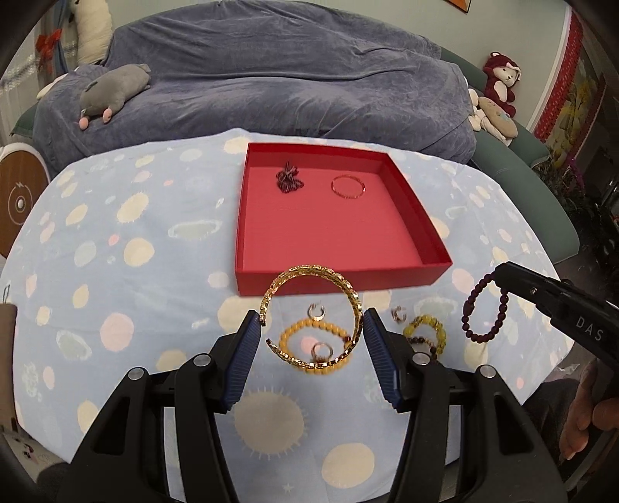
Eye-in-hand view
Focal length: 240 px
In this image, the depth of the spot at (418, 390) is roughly 6.1 cm.
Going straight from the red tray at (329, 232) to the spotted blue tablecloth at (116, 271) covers 28.4 cm.
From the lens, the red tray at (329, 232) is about 31.2 cm away.
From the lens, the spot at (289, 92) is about 79.8 cm away.
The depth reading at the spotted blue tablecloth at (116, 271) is 22.3 cm.
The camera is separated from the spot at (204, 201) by 31.5 cm.
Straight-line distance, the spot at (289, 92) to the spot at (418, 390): 101.0 cm.
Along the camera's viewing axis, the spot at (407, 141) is 92.7 cm out.
